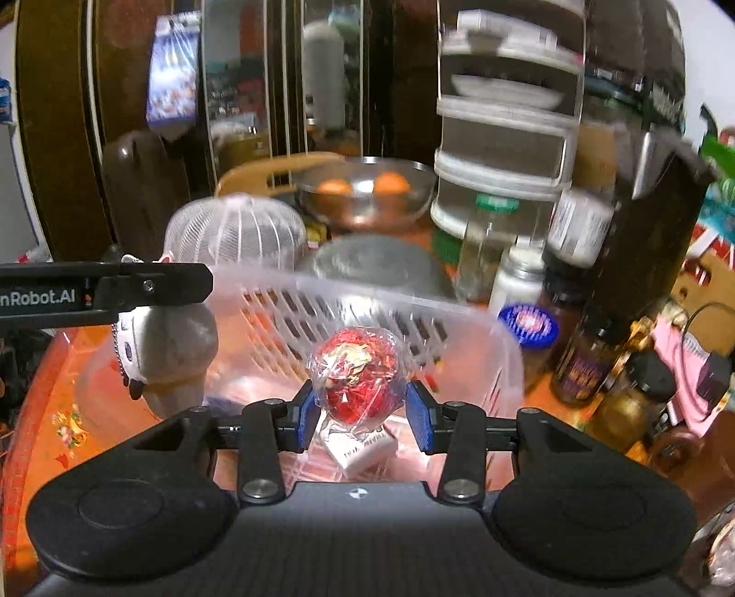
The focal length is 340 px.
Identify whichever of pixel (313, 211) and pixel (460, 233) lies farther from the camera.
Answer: Pixel (313, 211)
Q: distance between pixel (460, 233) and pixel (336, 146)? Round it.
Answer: Roughly 130 cm
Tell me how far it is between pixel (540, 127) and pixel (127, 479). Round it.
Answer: Roughly 52 cm
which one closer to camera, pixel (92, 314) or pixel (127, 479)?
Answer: Pixel (127, 479)
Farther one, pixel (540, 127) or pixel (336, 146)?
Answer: Pixel (336, 146)
